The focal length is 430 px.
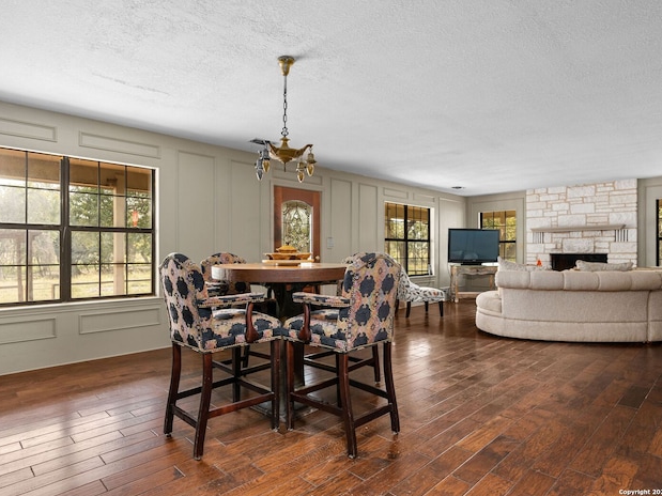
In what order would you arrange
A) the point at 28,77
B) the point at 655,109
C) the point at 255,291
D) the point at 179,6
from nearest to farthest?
the point at 179,6, the point at 28,77, the point at 655,109, the point at 255,291

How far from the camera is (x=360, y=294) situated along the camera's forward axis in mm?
2238

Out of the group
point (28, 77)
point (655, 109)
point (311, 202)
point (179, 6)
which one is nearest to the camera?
point (179, 6)

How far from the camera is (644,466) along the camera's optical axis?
209 cm

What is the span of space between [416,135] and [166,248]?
3.04 meters

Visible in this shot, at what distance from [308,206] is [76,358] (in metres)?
3.50

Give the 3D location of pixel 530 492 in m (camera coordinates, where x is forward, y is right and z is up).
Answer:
(1.88, 0.87, -1.06)

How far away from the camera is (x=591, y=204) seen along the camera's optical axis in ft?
25.6

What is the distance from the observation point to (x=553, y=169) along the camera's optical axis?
6558 mm

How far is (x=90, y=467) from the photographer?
2102mm

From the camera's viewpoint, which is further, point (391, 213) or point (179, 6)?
point (391, 213)

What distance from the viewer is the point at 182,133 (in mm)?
4655

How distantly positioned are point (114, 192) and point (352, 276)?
3341 millimetres

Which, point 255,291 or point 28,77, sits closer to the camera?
point 28,77

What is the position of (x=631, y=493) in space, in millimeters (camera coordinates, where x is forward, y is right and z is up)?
(1867, 1294, -1057)

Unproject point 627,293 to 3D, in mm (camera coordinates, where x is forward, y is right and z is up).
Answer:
(4827, 3304, -506)

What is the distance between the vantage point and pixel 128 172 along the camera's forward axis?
458 cm

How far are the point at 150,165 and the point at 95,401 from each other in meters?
2.55

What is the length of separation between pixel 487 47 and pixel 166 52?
2.04m

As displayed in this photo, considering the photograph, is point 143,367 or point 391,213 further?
point 391,213

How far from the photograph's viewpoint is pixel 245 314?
248cm

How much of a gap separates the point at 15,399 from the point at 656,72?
16.9 ft

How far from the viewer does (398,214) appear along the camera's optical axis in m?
8.29
